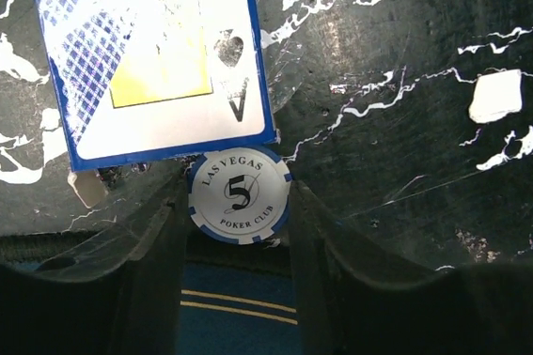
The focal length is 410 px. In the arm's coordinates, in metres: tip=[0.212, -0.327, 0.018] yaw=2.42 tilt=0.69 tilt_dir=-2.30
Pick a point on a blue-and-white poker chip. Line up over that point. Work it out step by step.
Blue-and-white poker chip: at (239, 177)
Going straight down, the gripper lands at: (238, 187)
Offset right in the image ≈ 0.001 m
Offset up in the image ≈ 0.006 m
Image right, in the arm's axes = (cos(yaw), sin(yaw)) = (cos(2.42), sin(2.42)) = (-0.751, 0.661)
Image up, in the arm's axes = (-sin(yaw), cos(yaw)) = (-0.661, -0.751)
Move = offset right × image right + offset up × image up = 0.001 × (-0.751, 0.661) + 0.006 × (-0.661, -0.751) = (-0.005, -0.004) m
New position = tip + move = (0.212, -0.327) + (-0.005, -0.004) = (0.207, -0.331) m
Distance to move = √((-0.005)² + (-0.004)²) = 0.006 m
Lined up already (within 0.02 m)? 0.006 < 0.02, so yes
